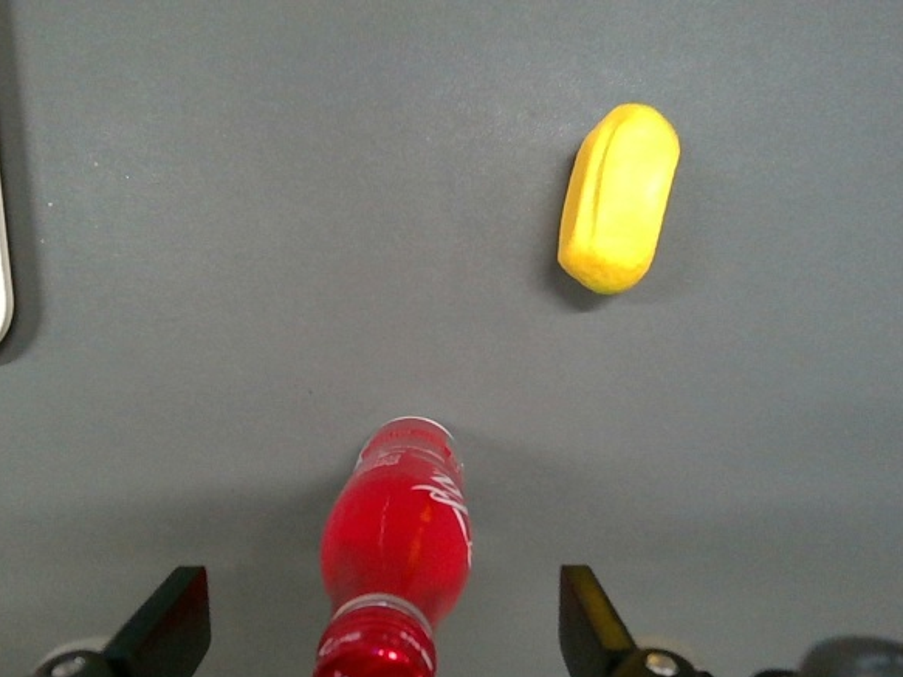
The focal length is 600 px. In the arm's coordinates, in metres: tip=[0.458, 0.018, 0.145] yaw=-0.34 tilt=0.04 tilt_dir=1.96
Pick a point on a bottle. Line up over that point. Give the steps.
Bottle: pixel (394, 580)
Where the gripper would land: (377, 577)
Offset right in the image ~ 0.004 m
Offset up in the image ~ -0.002 m
Image right, in the arm's axes = (cos(yaw), sin(yaw)) = (cos(-0.34), sin(-0.34)) = (0.943, -0.333)
Image up, in the arm's axes = (-sin(yaw), cos(yaw)) = (0.333, 0.943)
Move = offset right * image right + offset up * image up = 0.004 * (0.943, -0.333) + (-0.002) * (0.333, 0.943) = (0.003, -0.003) m
New position = tip + move = (0.458, 0.018) + (0.003, -0.003) = (0.461, 0.015) m
Distance to move = sqrt(0.003**2 + (-0.003)**2) = 0.004 m
Lined up before moving (within 0.02 m)? 0.004 < 0.02, so yes
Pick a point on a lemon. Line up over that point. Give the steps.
Lemon: pixel (618, 197)
Where the gripper would land: (377, 577)
Offset right in the image ~ 0.093 m
Offset up in the image ~ 0.115 m
Image right, in the arm's axes = (cos(yaw), sin(yaw)) = (cos(-0.34), sin(-0.34)) = (0.943, -0.333)
Image up, in the arm's axes = (-sin(yaw), cos(yaw)) = (0.333, 0.943)
Move = offset right * image right + offset up * image up = 0.093 * (0.943, -0.333) + 0.115 * (0.333, 0.943) = (0.126, 0.077) m
New position = tip + move = (0.458, 0.018) + (0.126, 0.077) = (0.584, 0.095) m
Distance to move = sqrt(0.126**2 + 0.077**2) = 0.148 m
Lined up before moving (within 0.02 m)? 0.148 >= 0.02, so no
